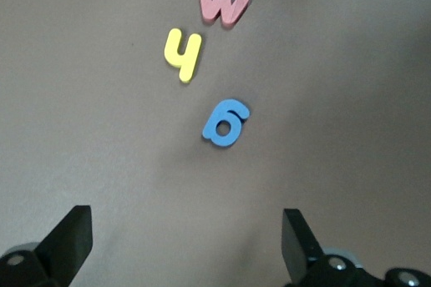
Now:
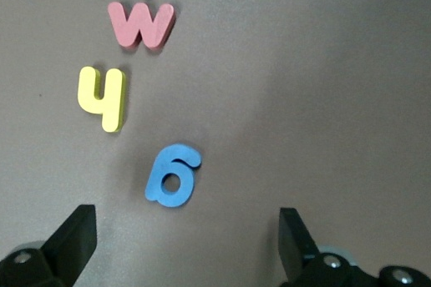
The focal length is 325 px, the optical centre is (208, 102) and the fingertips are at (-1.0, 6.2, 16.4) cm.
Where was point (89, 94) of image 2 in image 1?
[174, 50]
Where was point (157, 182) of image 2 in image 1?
[213, 125]
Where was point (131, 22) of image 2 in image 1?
[215, 1]
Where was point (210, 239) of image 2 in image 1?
[245, 176]
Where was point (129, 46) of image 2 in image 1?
[210, 19]
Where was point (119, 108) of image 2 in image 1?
[194, 65]
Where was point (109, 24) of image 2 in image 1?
[196, 0]
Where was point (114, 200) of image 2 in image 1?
[176, 133]
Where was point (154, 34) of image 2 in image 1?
[231, 14]
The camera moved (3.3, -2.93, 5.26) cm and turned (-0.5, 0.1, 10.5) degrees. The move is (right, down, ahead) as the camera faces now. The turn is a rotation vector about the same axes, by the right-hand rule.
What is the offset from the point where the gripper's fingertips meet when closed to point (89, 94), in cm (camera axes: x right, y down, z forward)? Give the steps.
Same point in image 1: (174, 50)
Lens distortion: small
Corrected for the turn = (174, 50) rotated by (0.5, -0.1, -10.5) degrees = (164, 54)
Parallax in x = 164 - 89 = 75 px
Pixels from centre = 164 - 208 = -44 px
Depth = (focal length * move right - pixels from centre * move ahead) / parallax = (325 * 3.3 - (-44) * 5.26) / 75 = (1072.5 - (-231.44)) / 75 = 1303.94 / 75 = 17.4 cm
Right of the camera = (x - centre x) * depth / focal length = (89 - 208) * 17.4 / 325 = -6.4 cm
Down from the camera = (y - centre y) * depth / focal length = (94 - 102) * 17.4 / 325 = -0.4 cm
Offset = (right, down, depth) - fingertips = (-6.4, -0.4, 17.4) - (-1.0, 6.2, 16.4) = (-5.4, -6.6, 1.0) cm
Is that point where the fingertips would close? no
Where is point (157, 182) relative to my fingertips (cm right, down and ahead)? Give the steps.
Same point in image 1: (213, 125)
Lens distortion: small
Corrected for the turn = (213, 125) rotated by (0.5, -0.1, -10.5) degrees = (216, 121)
Parallax in y = 121 - 182 = -61 px
Pixels from centre = 121 - 102 = 19 px
Depth = (focal length * move down - pixels from centre * move ahead) / parallax = (325 * (-2.93) - 19 * 5.26) / (-61) = (-952.25 - 99.94) / (-61) = -1052.19 / (-61) = 17.2 cm
Right of the camera = (x - centre x) * depth / focal length = (157 - 208) * 17.2 / 325 = -2.7 cm
Down from the camera = (y - centre y) * depth / focal length = (182 - 102) * 17.2 / 325 = 4.2 cm
Offset = (right, down, depth) - fingertips = (-2.7, 4.2, 17.2) - (-1.0, 6.2, 16.4) = (-1.7, -2.0, 0.8) cm
Is that point where the fingertips would close? no
